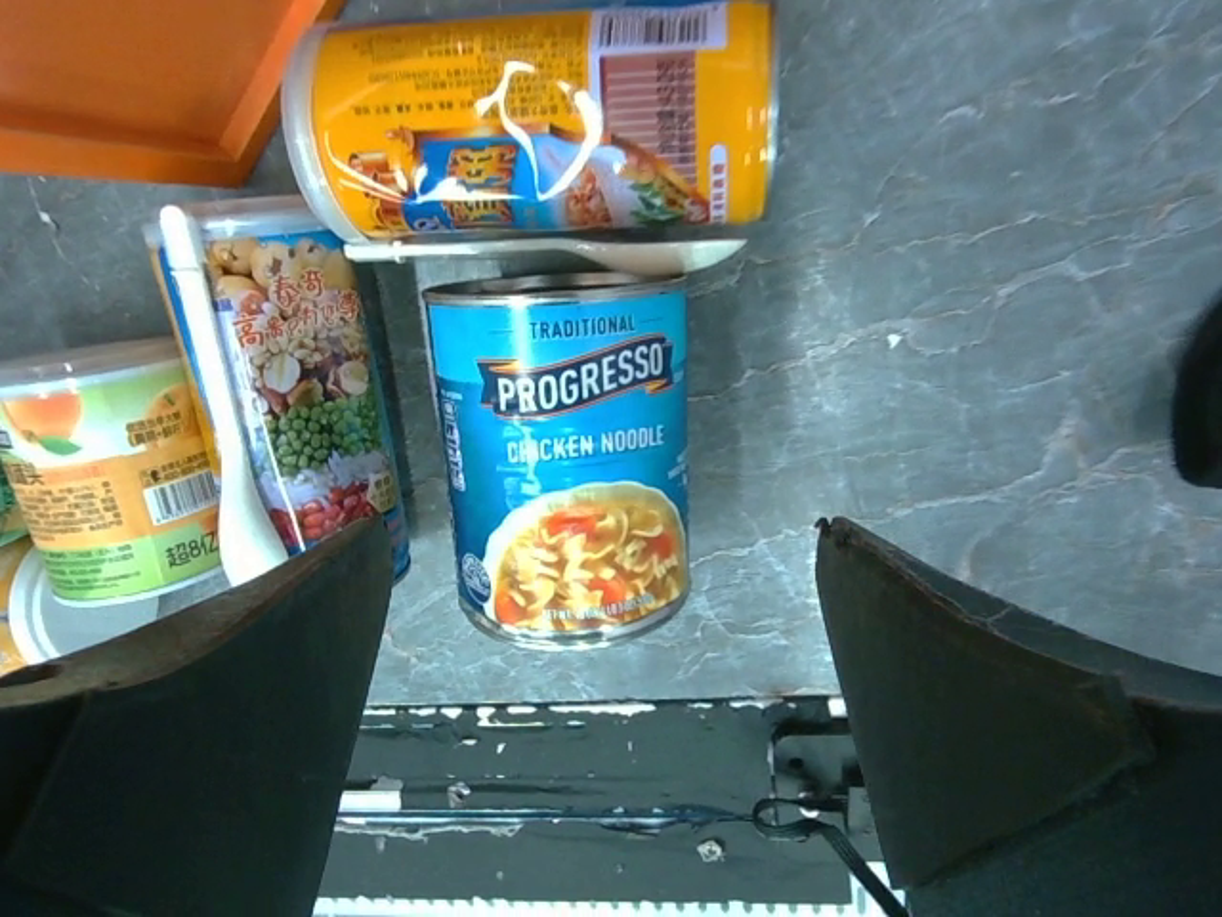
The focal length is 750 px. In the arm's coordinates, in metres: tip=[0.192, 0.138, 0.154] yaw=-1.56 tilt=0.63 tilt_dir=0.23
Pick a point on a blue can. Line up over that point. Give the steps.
Blue can: pixel (558, 371)
Going straight down, the gripper lands at: (644, 447)
Offset right in the picture ~ -0.023 m
Offset up in the picture ~ 0.024 m
Picture right, in the arm's axes = (cos(yaw), sin(yaw)) = (cos(-1.56), sin(-1.56)) = (0.011, -1.000)
Picture up, in the arm's axes = (-sin(yaw), cos(yaw)) = (1.000, 0.011)
Move = offset right * picture right + offset up * picture up = -0.023 * (0.011, -1.000) + 0.024 * (1.000, 0.011) = (0.024, 0.023) m
New position = tip + move = (0.192, 0.138) + (0.024, 0.023) = (0.216, 0.161) m
Length of the move = sqrt(0.024**2 + 0.023**2) = 0.033 m
Lined up already (within 0.02 m)? 0.033 >= 0.02, so no
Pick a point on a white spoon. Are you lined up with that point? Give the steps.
White spoon: pixel (252, 549)
Going straight down, the gripper lands at: (644, 447)
Offset right in the picture ~ -0.128 m
Offset up in the picture ~ -0.038 m
Picture right, in the arm's axes = (cos(yaw), sin(yaw)) = (cos(-1.56), sin(-1.56)) = (0.011, -1.000)
Picture up, in the arm's axes = (-sin(yaw), cos(yaw)) = (1.000, 0.011)
Move = offset right * picture right + offset up * picture up = -0.128 * (0.011, -1.000) + (-0.038) * (1.000, 0.011) = (-0.039, 0.128) m
New position = tip + move = (0.192, 0.138) + (-0.039, 0.128) = (0.153, 0.266) m
Length of the move = sqrt((-0.039)**2 + 0.128**2) = 0.134 m
Lined up (within 0.02 m)? 0.134 >= 0.02, so no
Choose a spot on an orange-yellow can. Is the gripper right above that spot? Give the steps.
Orange-yellow can: pixel (625, 115)
Going straight down, the gripper lands at: (644, 447)
Offset right in the picture ~ -0.006 m
Offset up in the picture ~ 0.093 m
Picture right, in the arm's axes = (cos(yaw), sin(yaw)) = (cos(-1.56), sin(-1.56)) = (0.011, -1.000)
Picture up, in the arm's axes = (-sin(yaw), cos(yaw)) = (1.000, 0.011)
Move = offset right * picture right + offset up * picture up = -0.006 * (0.011, -1.000) + 0.093 * (1.000, 0.011) = (0.093, 0.007) m
New position = tip + move = (0.192, 0.138) + (0.093, 0.007) = (0.285, 0.145) m
Length of the move = sqrt(0.093**2 + 0.007**2) = 0.093 m
Lined up (within 0.02 m)? 0.093 >= 0.02, so no
